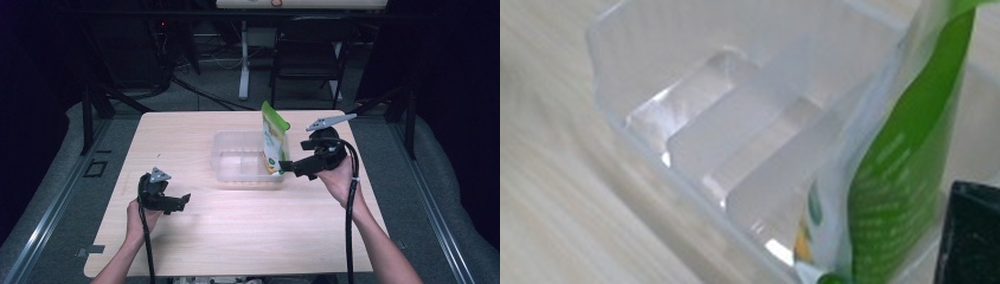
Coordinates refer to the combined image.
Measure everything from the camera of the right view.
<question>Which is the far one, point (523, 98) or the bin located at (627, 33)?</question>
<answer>point (523, 98)</answer>
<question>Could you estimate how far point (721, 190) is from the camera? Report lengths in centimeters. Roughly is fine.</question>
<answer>about 36 cm</answer>
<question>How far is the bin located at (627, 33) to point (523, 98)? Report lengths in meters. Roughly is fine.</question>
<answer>about 0.13 m</answer>
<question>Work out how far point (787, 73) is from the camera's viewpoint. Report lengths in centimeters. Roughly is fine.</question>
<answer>about 37 cm</answer>
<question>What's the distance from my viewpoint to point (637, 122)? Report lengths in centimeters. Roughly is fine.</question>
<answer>about 40 cm</answer>
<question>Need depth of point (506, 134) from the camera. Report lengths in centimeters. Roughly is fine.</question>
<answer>about 39 cm</answer>
